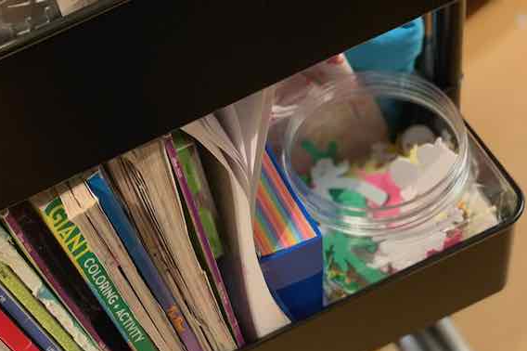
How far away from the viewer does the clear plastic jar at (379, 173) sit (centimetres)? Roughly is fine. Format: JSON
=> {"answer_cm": 86}
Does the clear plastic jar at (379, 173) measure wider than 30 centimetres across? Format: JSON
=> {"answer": false}
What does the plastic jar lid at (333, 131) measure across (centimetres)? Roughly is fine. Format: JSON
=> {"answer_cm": 12}
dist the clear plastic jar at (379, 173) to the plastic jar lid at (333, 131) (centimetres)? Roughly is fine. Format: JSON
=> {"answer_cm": 4}
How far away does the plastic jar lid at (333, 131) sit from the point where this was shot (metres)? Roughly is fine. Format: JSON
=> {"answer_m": 0.87}
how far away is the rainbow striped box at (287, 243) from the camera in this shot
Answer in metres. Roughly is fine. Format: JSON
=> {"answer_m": 0.75}
